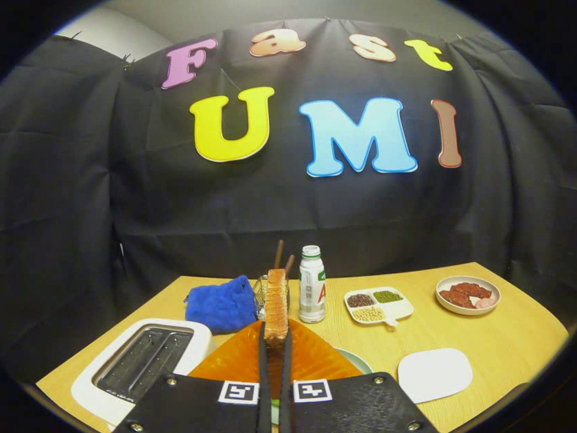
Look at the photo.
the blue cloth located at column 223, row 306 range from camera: 460 millimetres
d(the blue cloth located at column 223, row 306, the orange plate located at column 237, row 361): 430 millimetres
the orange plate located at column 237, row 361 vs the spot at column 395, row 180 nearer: the orange plate located at column 237, row 361
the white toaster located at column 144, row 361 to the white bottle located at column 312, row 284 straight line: 364 millimetres
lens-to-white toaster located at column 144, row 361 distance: 155 millimetres
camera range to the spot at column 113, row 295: 739 millimetres
